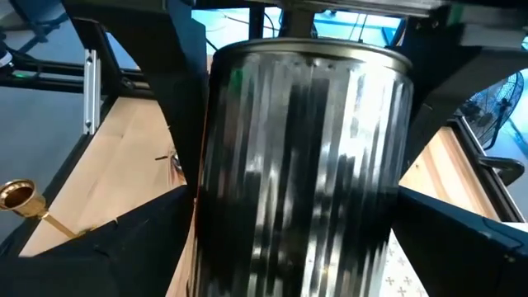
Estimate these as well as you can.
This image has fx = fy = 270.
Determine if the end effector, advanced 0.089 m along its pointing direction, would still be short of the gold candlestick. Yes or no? yes
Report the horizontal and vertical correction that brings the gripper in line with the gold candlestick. left by 0.237 m; down by 0.074 m
